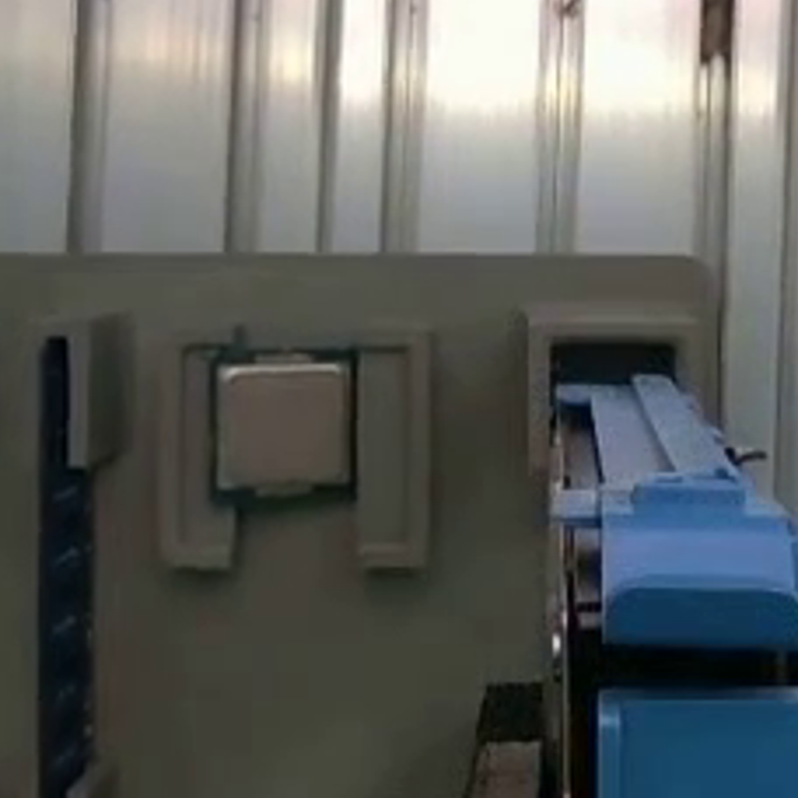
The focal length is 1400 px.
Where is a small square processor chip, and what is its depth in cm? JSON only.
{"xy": [281, 418], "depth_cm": 33.4}
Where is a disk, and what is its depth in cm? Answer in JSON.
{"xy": [701, 740], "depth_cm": 11.9}
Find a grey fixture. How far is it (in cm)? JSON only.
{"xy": [453, 687], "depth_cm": 34.3}
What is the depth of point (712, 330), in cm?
35.1
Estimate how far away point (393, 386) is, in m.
0.339
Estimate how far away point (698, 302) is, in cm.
34.9
